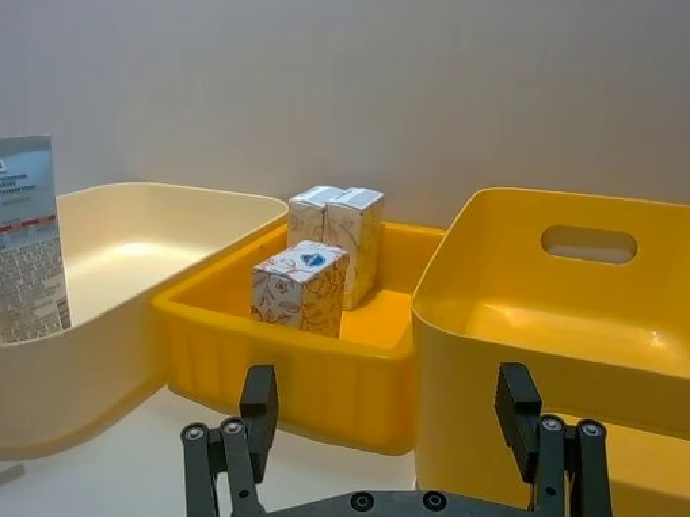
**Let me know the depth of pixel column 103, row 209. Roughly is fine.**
24 in

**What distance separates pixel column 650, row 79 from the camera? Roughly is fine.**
16 in

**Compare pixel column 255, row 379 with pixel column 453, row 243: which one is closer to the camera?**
pixel column 255, row 379

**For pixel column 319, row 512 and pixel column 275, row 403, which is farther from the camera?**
pixel column 275, row 403

